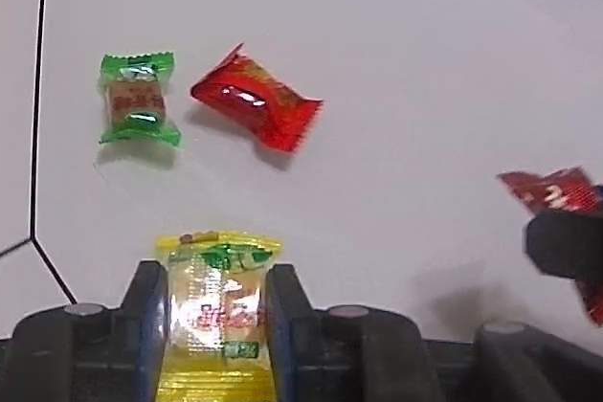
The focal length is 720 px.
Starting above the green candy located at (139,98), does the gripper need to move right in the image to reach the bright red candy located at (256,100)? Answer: yes
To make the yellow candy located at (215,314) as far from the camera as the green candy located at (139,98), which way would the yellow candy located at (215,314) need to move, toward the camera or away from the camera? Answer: away from the camera
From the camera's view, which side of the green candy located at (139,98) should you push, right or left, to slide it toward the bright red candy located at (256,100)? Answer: left
